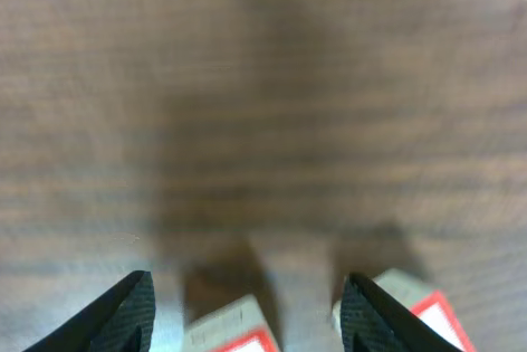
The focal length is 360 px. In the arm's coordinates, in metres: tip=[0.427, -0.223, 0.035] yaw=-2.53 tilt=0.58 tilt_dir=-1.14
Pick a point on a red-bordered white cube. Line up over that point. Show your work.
Red-bordered white cube: pixel (228, 339)
Spot straight below the gripper: (229, 262)
Error right in the picture ≈ -0.001 m
Error up in the picture ≈ -0.019 m
Picture right, in the arm's axes = (cos(yaw), sin(yaw)) = (cos(-2.53), sin(-2.53)) = (-0.819, -0.574)
Picture up, in the arm's axes = (-sin(yaw), cos(yaw)) = (0.574, -0.819)
Move = error right * picture right + error up * picture up = -0.001 * (-0.819, -0.574) + (-0.019) * (0.574, -0.819) = (-0.010, 0.016) m
Target = tip + move = (0.427, -0.223) + (-0.010, 0.016) = (0.417, -0.207) m
Length of the move = sqrt((-0.010)^2 + 0.016^2) = 0.019 m
Lined up to begin with (within 0.02 m)? 0.019 < 0.02, so yes
